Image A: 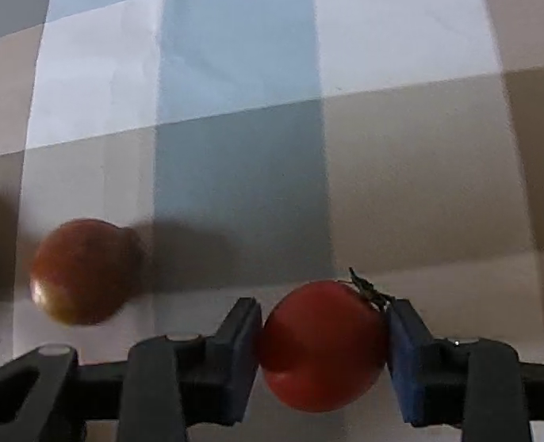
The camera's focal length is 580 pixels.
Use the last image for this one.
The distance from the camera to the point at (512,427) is 67 millimetres.
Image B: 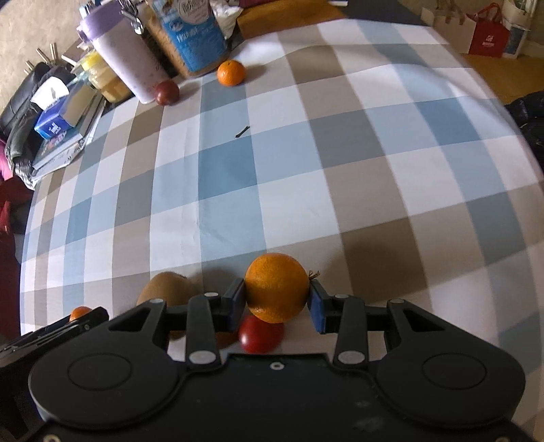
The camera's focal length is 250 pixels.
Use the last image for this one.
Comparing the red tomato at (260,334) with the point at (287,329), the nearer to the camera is the red tomato at (260,334).
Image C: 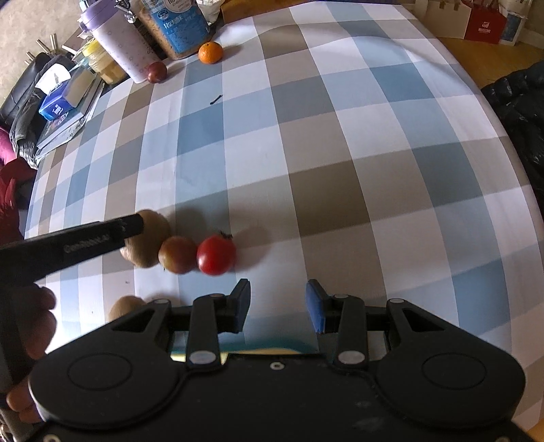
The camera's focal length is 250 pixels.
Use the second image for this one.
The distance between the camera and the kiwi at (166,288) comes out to 186 millimetres.
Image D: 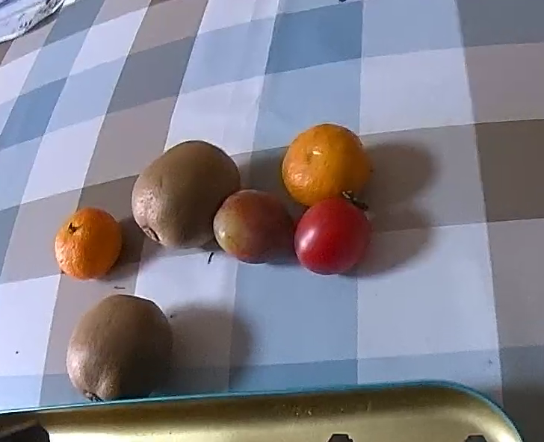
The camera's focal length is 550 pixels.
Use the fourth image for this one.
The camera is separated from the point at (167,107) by 388 millimetres.
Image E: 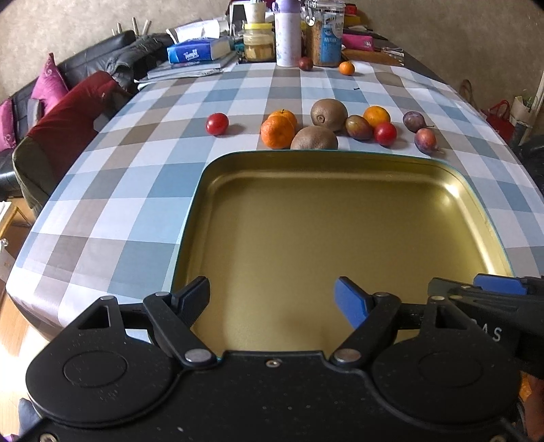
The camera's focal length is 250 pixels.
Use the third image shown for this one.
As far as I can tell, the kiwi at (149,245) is 221 millimetres from the camera.
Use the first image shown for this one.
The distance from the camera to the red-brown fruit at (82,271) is 182 millimetres.
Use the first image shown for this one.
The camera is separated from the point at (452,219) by 185 millimetres.
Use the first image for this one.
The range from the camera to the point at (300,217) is 199 millimetres.
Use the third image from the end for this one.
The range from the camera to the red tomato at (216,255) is 208 millimetres.
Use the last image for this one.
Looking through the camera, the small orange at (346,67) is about 512 millimetres away.
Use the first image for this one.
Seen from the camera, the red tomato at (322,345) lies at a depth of 128 millimetres.
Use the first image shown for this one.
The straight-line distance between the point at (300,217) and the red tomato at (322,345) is 77 millimetres.
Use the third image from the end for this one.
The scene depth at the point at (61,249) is 91 millimetres.
